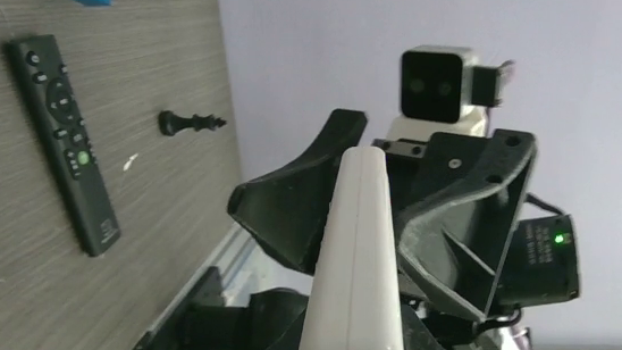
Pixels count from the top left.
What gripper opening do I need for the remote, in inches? 1.3 inches
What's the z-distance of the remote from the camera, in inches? 13.1 inches
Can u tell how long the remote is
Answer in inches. 5.9 inches
